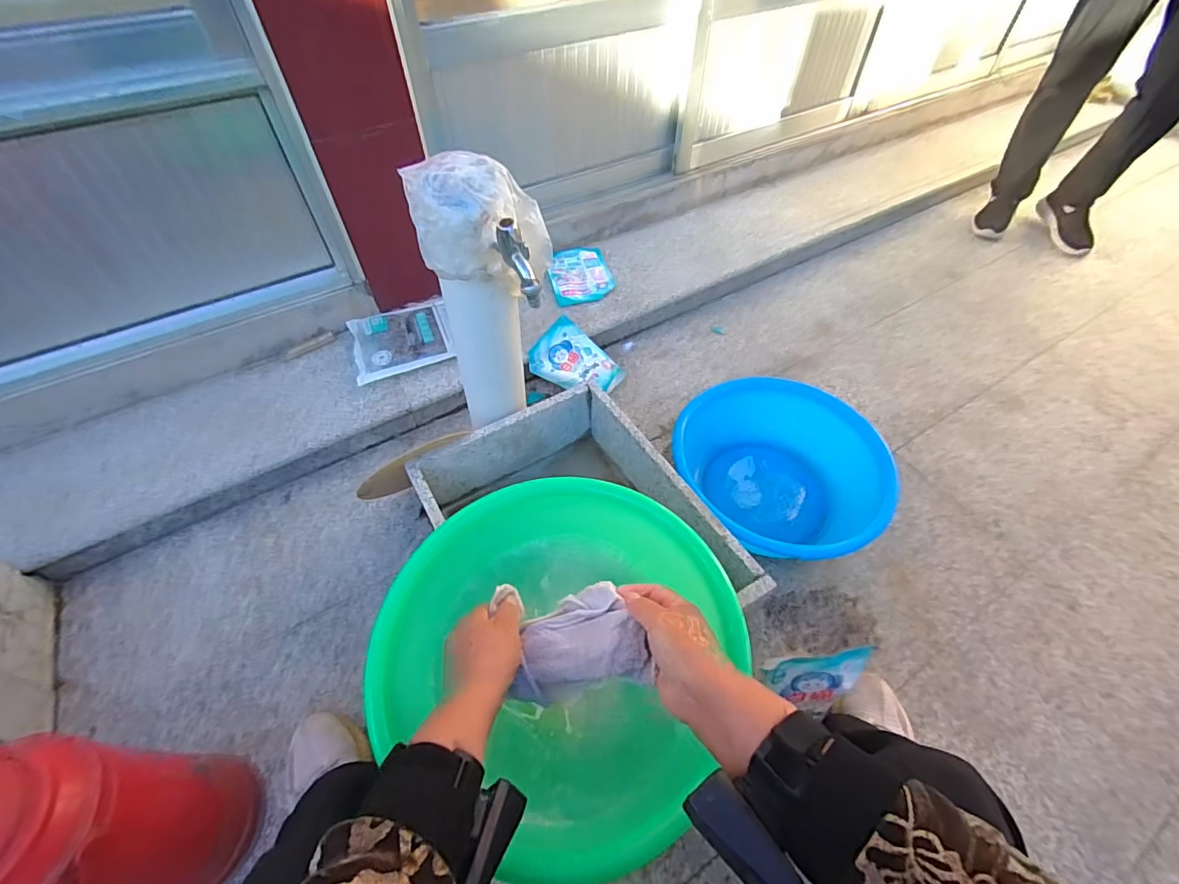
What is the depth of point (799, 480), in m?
0.87
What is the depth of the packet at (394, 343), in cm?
109.2
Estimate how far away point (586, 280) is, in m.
1.25
